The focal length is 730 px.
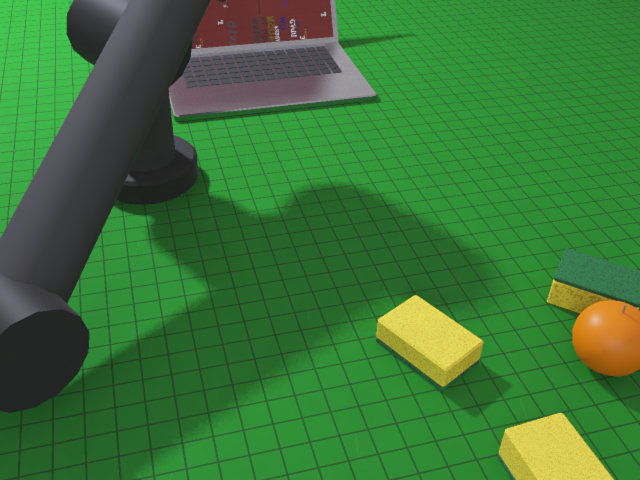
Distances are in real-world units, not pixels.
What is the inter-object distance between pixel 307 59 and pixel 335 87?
0.375 ft

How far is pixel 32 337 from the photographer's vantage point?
1.954 feet

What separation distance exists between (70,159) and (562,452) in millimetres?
508

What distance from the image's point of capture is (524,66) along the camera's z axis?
130.2 centimetres

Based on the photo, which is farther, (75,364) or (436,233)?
(436,233)

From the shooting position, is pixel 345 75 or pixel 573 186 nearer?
pixel 573 186

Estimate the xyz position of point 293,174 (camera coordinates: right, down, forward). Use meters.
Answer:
(-0.037, -0.090, 0.999)

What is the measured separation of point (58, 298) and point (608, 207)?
2.288 ft

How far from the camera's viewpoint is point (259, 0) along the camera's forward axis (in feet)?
4.207

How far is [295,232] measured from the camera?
89.5 centimetres

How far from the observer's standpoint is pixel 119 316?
77.0 cm

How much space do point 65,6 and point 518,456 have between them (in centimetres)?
127.4

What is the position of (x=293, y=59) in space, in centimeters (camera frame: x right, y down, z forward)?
(-4.6, -31.5, 126.5)

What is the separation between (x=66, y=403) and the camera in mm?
678

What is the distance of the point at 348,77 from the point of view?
3.994 ft

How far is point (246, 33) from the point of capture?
1287 mm
